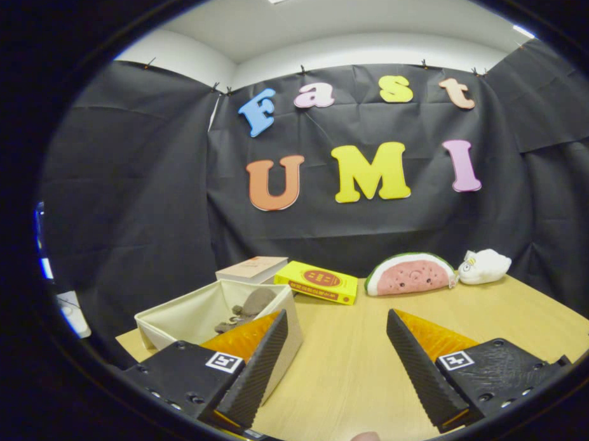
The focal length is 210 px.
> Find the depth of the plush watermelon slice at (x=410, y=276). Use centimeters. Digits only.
53.5
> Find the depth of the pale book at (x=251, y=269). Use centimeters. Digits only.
69.1
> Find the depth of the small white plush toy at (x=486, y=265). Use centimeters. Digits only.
41.6
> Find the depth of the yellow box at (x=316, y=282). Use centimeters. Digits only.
60.1
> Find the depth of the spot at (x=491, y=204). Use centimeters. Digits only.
64.6
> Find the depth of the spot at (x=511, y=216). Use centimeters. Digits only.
57.9
